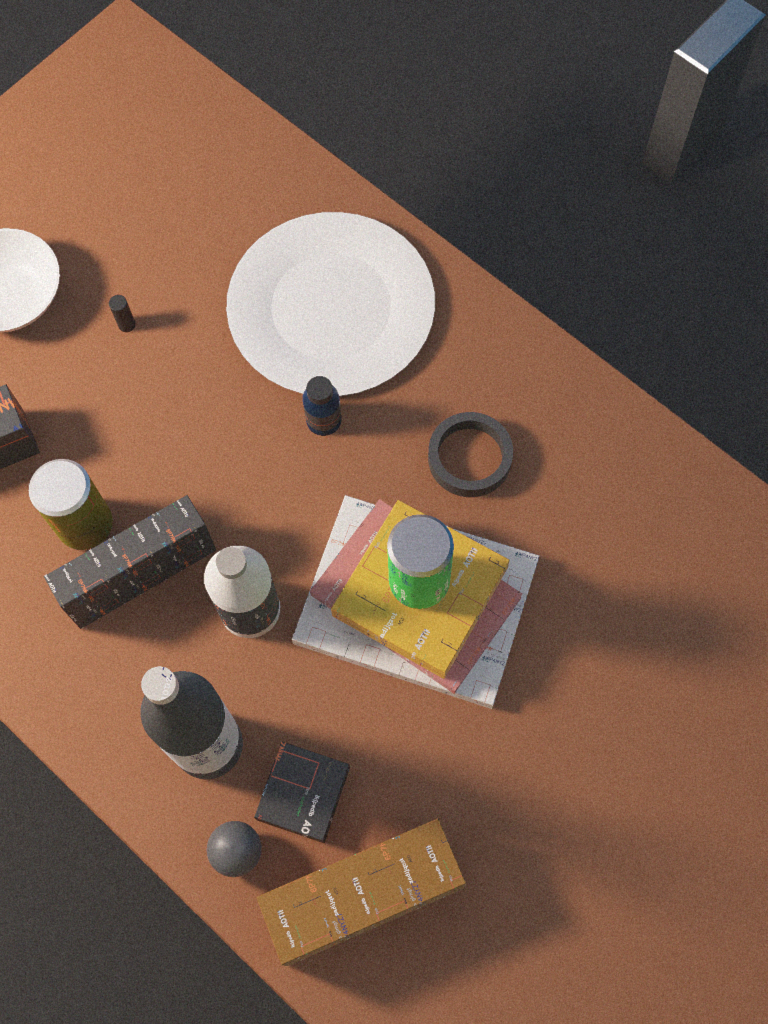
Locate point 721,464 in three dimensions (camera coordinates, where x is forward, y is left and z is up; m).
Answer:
(1.503, -0.395, 0.056)

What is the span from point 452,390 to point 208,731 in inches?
21.37

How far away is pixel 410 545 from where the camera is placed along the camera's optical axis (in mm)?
1273

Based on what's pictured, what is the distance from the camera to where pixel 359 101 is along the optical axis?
2502mm

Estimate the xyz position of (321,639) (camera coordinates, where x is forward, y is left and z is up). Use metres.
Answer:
(1.416, 0.069, -0.141)

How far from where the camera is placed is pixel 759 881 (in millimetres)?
1341

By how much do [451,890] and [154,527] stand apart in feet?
1.613

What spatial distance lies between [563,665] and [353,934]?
0.369 m

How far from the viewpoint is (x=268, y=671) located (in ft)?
4.679

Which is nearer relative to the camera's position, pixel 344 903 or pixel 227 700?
pixel 344 903

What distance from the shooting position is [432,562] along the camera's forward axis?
4.155 feet

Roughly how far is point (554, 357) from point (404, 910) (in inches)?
26.54

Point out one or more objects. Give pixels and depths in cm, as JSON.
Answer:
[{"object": "can", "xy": [420, 561], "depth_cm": 126.7}]

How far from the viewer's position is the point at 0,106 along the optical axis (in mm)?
1694

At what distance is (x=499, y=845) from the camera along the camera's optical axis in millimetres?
1357

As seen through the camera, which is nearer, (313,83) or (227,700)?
(227,700)

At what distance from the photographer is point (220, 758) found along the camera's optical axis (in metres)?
1.315

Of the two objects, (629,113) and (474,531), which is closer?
(474,531)
